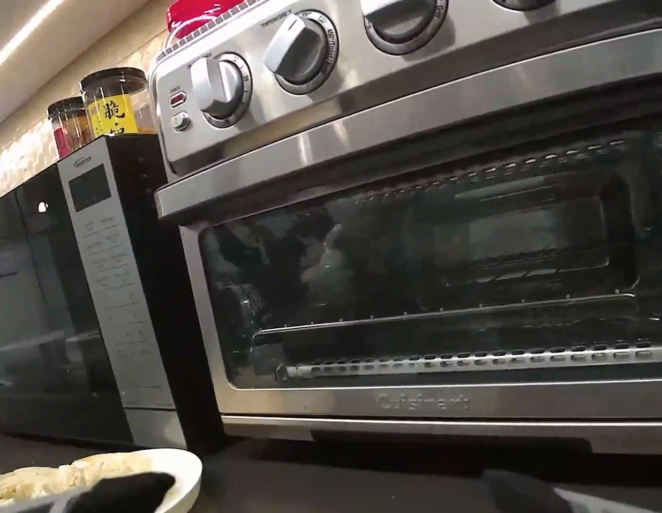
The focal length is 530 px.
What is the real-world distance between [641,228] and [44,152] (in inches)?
51.42

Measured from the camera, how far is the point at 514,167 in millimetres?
285

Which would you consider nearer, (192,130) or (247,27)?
(247,27)

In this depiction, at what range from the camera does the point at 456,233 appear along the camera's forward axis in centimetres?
31.0

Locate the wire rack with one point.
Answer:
(470,362)

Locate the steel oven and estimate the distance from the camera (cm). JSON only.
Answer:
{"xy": [463, 179], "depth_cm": 30.2}

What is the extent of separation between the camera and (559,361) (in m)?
0.283

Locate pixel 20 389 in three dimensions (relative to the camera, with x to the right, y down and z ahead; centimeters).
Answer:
(-40.8, 16.3, 63.3)

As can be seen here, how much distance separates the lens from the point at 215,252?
410mm

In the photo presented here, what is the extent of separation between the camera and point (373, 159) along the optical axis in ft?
0.990

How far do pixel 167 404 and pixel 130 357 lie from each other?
0.060m

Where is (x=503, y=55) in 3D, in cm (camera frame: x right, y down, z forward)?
(8.9, -10.5, 27.5)

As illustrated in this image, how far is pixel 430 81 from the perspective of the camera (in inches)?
11.70

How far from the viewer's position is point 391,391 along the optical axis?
0.337m

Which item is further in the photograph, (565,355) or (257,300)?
(257,300)

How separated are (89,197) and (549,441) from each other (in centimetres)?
42.4

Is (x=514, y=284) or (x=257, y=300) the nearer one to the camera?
(x=514, y=284)

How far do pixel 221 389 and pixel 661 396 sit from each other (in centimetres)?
31.6

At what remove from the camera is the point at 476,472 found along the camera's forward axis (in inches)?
13.50
